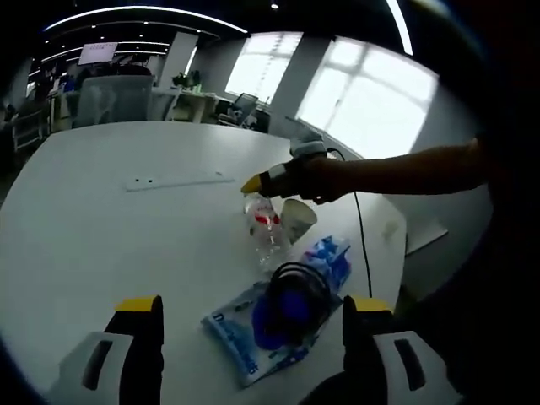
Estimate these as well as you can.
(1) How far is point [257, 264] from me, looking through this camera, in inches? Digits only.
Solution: 11.8
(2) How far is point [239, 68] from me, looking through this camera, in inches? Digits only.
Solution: 124.9
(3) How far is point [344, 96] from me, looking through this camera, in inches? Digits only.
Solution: 76.9
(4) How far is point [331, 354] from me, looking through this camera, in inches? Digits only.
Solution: 7.9
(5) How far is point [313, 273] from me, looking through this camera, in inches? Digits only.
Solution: 11.9
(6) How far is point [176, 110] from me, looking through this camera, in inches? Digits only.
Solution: 94.9
